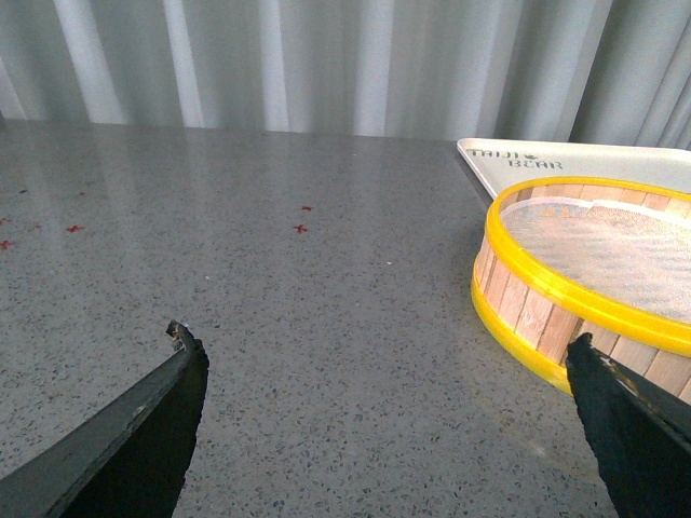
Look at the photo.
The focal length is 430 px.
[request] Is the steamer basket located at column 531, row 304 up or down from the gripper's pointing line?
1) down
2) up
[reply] 1)
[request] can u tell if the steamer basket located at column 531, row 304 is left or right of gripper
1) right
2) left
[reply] 1)
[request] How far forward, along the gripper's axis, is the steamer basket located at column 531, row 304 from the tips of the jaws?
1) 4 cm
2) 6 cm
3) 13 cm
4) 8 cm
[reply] 3)
